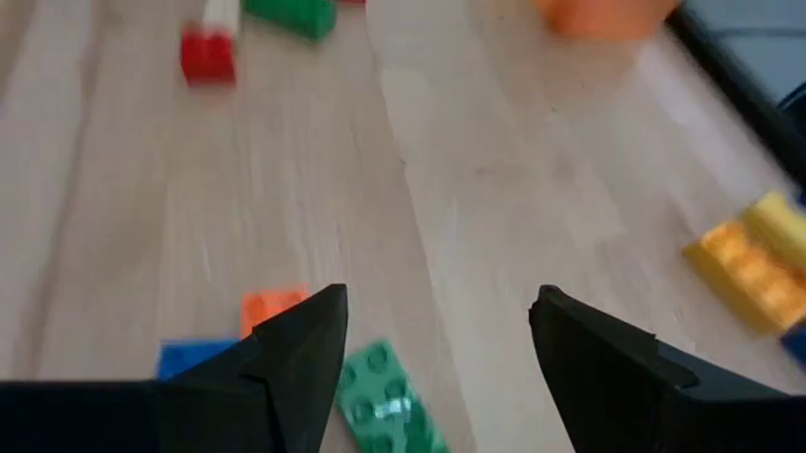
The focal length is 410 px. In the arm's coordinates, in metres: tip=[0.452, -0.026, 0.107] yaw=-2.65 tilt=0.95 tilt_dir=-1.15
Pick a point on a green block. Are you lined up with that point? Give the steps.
Green block: pixel (391, 422)
Spot straight below the gripper: (409, 380)
Offset right in the image ~ -0.007 m
Offset up in the image ~ -0.017 m
Image right, in the arm's axes = (cos(yaw), sin(yaw)) = (cos(-2.65), sin(-2.65)) = (-0.882, -0.472)
Image up, in the arm's axes = (-sin(yaw), cos(yaw)) = (0.472, -0.882)
Move = offset right * image right + offset up * image up = -0.007 * (-0.882, -0.472) + (-0.017) * (0.472, -0.882) = (-0.002, 0.018) m
New position = tip + move = (0.452, -0.026) + (-0.002, 0.018) = (0.450, -0.008) m
Length of the move = sqrt((-0.002)**2 + 0.018**2) = 0.018 m
Lined up (within 0.02 m)? 0.018 < 0.02, so yes
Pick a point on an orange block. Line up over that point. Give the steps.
Orange block: pixel (267, 303)
Spot straight below the gripper: (409, 380)
Offset right in the image ~ -0.066 m
Offset up in the image ~ 0.032 m
Image right, in the arm's axes = (cos(yaw), sin(yaw)) = (cos(-2.65), sin(-2.65)) = (-0.882, -0.472)
Image up, in the arm's axes = (-sin(yaw), cos(yaw)) = (0.472, -0.882)
Move = offset right * image right + offset up * image up = -0.066 * (-0.882, -0.472) + 0.032 * (0.472, -0.882) = (0.073, 0.003) m
New position = tip + move = (0.452, -0.026) + (0.073, 0.003) = (0.525, -0.023) m
Length of the move = sqrt(0.073**2 + 0.003**2) = 0.073 m
Lined up to begin with (within 0.02 m)? 0.073 >= 0.02, so no
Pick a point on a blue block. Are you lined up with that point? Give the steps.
Blue block: pixel (183, 352)
Spot straight below the gripper: (409, 380)
Offset right in the image ~ -0.098 m
Offset up in the image ~ 0.008 m
Image right, in the arm's axes = (cos(yaw), sin(yaw)) = (cos(-2.65), sin(-2.65)) = (-0.882, -0.472)
Image up, in the arm's axes = (-sin(yaw), cos(yaw)) = (0.472, -0.882)
Move = offset right * image right + offset up * image up = -0.098 * (-0.882, -0.472) + 0.008 * (0.472, -0.882) = (0.090, 0.039) m
New position = tip + move = (0.452, -0.026) + (0.090, 0.039) = (0.542, 0.013) m
Length of the move = sqrt(0.090**2 + 0.039**2) = 0.098 m
Lined up (within 0.02 m)? 0.098 >= 0.02, so no
